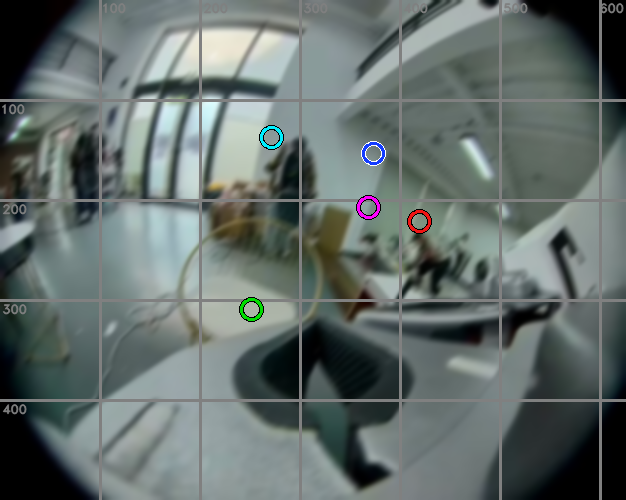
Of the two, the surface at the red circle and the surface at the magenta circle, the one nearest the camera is the surface at the magenta circle.
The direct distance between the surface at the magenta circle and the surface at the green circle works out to 3.04m.
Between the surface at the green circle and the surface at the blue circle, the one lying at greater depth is the surface at the blue circle.
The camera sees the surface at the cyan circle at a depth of 2.07m.
